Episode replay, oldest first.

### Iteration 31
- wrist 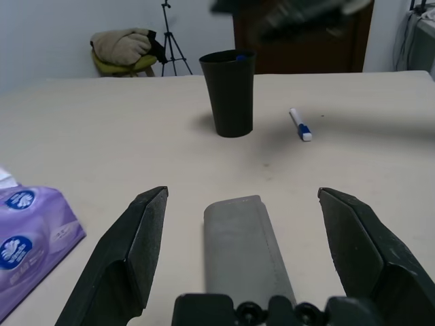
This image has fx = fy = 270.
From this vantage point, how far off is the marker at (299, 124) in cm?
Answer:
Relative to the camera, the marker at (299, 124) sits at a depth of 41.0 cm.
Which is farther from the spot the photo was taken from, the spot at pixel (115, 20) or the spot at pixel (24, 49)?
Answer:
Of the spot at pixel (115, 20) and the spot at pixel (24, 49), the one with the larger depth is the spot at pixel (115, 20).

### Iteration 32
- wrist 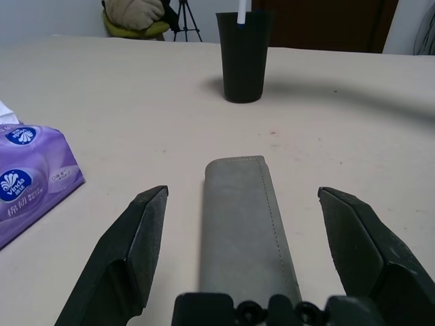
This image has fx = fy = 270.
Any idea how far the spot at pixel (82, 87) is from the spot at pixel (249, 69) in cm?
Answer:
distance from the spot at pixel (82, 87) to the spot at pixel (249, 69) is roughly 33.1 cm
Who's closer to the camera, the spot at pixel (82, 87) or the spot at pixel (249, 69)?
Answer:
When the spot at pixel (82, 87) and the spot at pixel (249, 69) are compared by distance to the camera, the closer is the spot at pixel (249, 69).
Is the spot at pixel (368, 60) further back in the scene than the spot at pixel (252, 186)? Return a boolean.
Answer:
True
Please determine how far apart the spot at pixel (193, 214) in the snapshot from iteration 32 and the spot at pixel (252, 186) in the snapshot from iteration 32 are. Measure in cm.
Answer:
Straight-line distance, the spot at pixel (193, 214) in the snapshot from iteration 32 to the spot at pixel (252, 186) in the snapshot from iteration 32: 5.8 cm.
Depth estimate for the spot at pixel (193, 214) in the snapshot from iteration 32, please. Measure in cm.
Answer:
The distance between the lens and the spot at pixel (193, 214) in the snapshot from iteration 32 is 23.0 cm.
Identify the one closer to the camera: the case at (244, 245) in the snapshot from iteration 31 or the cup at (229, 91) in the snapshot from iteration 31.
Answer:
Looking at the case at (244, 245) in the snapshot from iteration 31 and the cup at (229, 91) in the snapshot from iteration 31, the camera sits closer to the case.
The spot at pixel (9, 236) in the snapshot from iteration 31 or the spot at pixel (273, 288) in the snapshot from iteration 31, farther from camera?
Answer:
Of the spot at pixel (9, 236) in the snapshot from iteration 31 and the spot at pixel (273, 288) in the snapshot from iteration 31, the more remote from the camera is the spot at pixel (9, 236) in the snapshot from iteration 31.
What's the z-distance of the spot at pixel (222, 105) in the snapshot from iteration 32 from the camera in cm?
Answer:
The camera sees the spot at pixel (222, 105) in the snapshot from iteration 32 at a depth of 40.4 cm.
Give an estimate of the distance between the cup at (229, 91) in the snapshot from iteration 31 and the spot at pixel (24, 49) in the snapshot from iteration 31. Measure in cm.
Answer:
The estimated distance from the spot at pixel (24, 49) in the snapshot from iteration 31 to the cup at (229, 91) in the snapshot from iteration 31 is 141.9 cm.
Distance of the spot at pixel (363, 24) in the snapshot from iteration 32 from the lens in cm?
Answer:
The depth at the spot at pixel (363, 24) in the snapshot from iteration 32 is 181.3 cm.
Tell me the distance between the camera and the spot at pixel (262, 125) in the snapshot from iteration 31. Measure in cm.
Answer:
The spot at pixel (262, 125) in the snapshot from iteration 31 has a depth from the camera of 43.8 cm.
